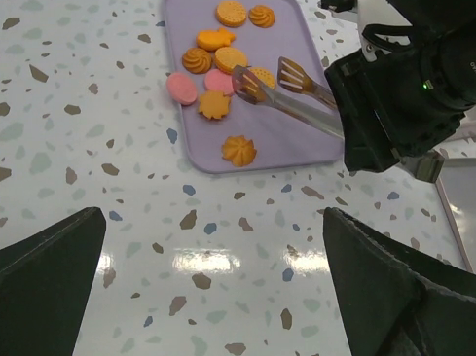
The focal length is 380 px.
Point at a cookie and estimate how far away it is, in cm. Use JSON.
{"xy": [230, 12], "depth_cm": 56.9}
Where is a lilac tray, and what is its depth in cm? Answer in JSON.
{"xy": [286, 143], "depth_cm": 49.6}
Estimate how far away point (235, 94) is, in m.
0.51
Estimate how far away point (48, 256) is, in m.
0.10
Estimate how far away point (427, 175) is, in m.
0.33
